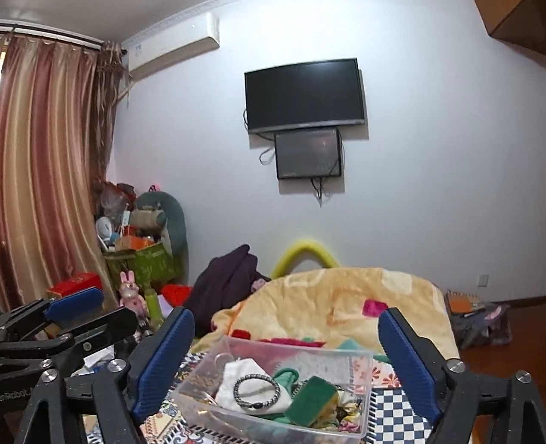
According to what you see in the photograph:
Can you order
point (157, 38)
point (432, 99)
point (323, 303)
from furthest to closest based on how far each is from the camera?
point (157, 38), point (432, 99), point (323, 303)

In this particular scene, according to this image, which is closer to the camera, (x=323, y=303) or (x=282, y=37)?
(x=323, y=303)

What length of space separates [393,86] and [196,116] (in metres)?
1.36

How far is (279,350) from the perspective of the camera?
1.305 feet

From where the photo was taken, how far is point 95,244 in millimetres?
1628

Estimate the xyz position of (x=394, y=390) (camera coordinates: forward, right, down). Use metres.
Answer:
(0.326, 0.193, 0.266)

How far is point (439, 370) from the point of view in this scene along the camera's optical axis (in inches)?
2.74

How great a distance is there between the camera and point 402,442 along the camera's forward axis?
22.5 centimetres

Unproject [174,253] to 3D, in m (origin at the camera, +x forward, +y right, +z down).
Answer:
(1.781, -0.702, 0.213)

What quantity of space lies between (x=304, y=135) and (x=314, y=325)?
44.53 inches

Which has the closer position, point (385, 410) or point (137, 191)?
point (385, 410)

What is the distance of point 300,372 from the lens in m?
0.39

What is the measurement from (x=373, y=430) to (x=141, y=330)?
103.0 cm

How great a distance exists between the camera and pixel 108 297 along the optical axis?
1.59 meters

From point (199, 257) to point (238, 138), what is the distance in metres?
0.93

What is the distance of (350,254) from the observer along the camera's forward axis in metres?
1.65

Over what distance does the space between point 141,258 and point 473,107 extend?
7.845 ft

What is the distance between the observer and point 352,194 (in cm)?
158.2

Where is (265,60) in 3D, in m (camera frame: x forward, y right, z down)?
(1.576, -0.063, -1.107)

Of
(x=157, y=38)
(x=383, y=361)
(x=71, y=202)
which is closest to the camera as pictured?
(x=383, y=361)

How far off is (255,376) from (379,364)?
0.29 metres

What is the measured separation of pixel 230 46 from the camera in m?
1.62
